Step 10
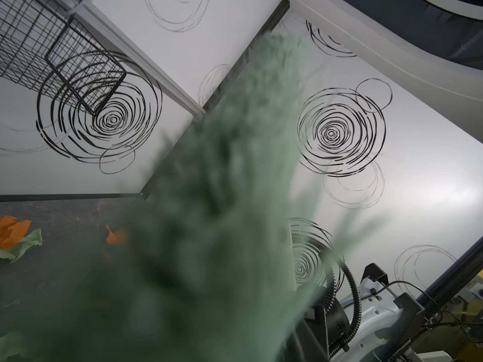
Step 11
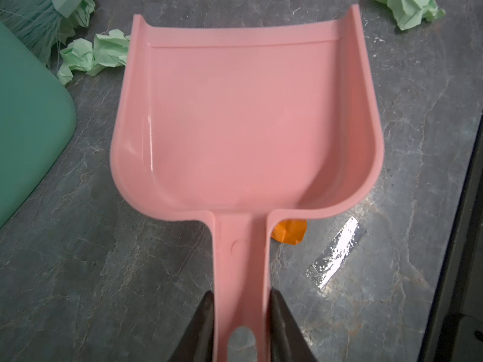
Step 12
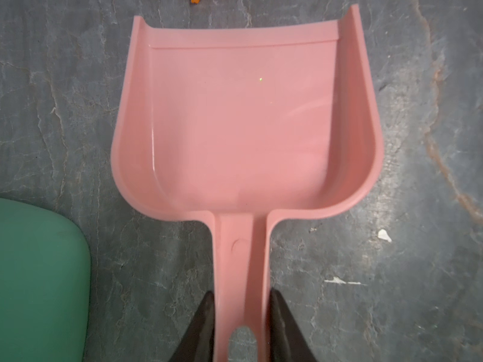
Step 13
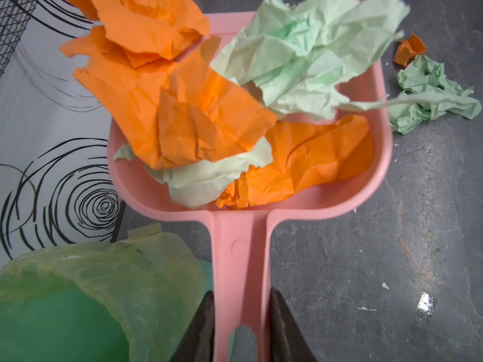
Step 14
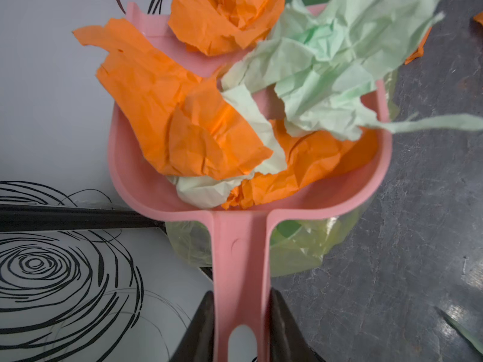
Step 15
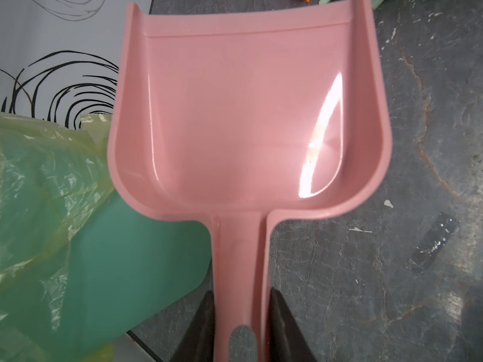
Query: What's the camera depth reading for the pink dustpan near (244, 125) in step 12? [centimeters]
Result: 13 centimetres
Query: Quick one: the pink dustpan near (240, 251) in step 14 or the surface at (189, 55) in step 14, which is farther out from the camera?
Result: the surface at (189, 55) in step 14
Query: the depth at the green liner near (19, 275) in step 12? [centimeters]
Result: 13 centimetres
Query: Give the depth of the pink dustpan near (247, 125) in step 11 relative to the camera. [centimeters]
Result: 13 centimetres
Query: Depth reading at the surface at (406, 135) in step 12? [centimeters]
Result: 15 centimetres
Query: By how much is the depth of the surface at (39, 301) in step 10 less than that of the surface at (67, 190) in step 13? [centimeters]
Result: 9 centimetres
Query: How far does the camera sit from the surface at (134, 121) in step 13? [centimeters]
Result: 9 centimetres
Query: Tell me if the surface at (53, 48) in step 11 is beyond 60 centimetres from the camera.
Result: no
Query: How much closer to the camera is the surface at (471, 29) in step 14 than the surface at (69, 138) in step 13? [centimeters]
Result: 11 centimetres
